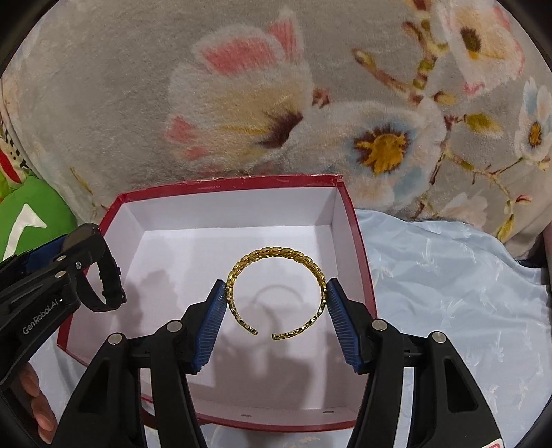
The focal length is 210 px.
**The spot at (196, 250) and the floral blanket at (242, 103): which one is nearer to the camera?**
the floral blanket at (242, 103)

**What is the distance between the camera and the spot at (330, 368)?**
about 18.6 centimeters

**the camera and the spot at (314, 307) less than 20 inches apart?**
yes

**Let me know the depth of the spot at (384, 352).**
about 5.9 centimeters

